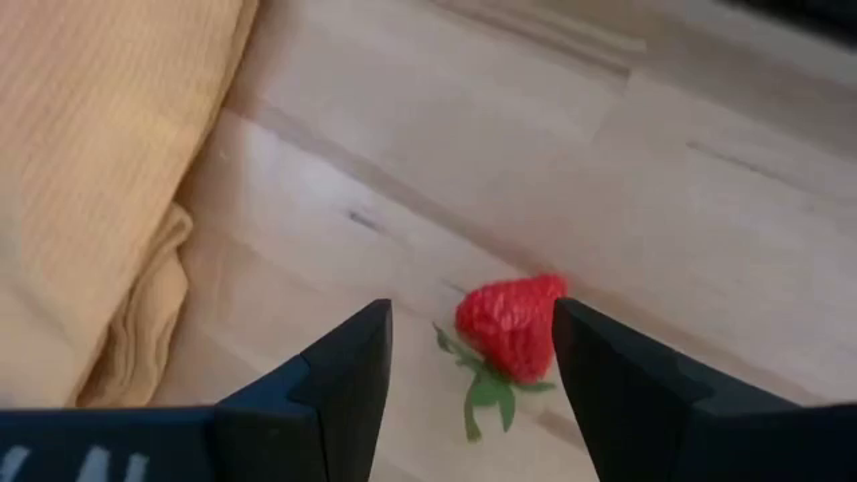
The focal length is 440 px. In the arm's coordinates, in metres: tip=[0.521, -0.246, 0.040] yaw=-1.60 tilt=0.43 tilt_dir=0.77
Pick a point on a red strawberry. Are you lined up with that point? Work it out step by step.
Red strawberry: at (509, 326)
Where the gripper would land: (493, 300)
Gap right in the image ~ 0.005 m
Gap up in the image ~ -0.007 m
Image right, in the arm's axes = (cos(yaw), sin(yaw)) = (cos(-1.60), sin(-1.60)) = (-0.029, -1.000)
Image up, in the arm's axes = (-sin(yaw), cos(yaw)) = (1.000, -0.029)
Move = gap right * image right + gap up * image up = 0.005 * (-0.029, -1.000) + (-0.007) * (1.000, -0.029) = (-0.007, -0.005) m
New position = tip + move = (0.521, -0.246) + (-0.007, -0.005) = (0.514, -0.251) m
Distance to move = sqrt((-0.007)**2 + (-0.005)**2) = 0.009 m
Lined up (within 0.02 m)? 0.009 < 0.02, so yes
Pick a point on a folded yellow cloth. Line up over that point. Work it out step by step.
Folded yellow cloth: at (93, 174)
Where the gripper would land: (493, 300)
Gap right in the image ~ -0.135 m
Gap up in the image ~ 0.039 m
Image right, in the arm's axes = (cos(yaw), sin(yaw)) = (cos(-1.60), sin(-1.60)) = (-0.029, -1.000)
Image up, in the arm's axes = (-sin(yaw), cos(yaw)) = (1.000, -0.029)
Move = gap right * image right + gap up * image up = -0.135 * (-0.029, -1.000) + 0.039 * (1.000, -0.029) = (0.043, 0.134) m
New position = tip + move = (0.521, -0.246) + (0.043, 0.134) = (0.564, -0.112) m
Distance to move = sqrt(0.043**2 + 0.134**2) = 0.141 m
Already lined up (within 0.02 m)? 0.141 >= 0.02, so no
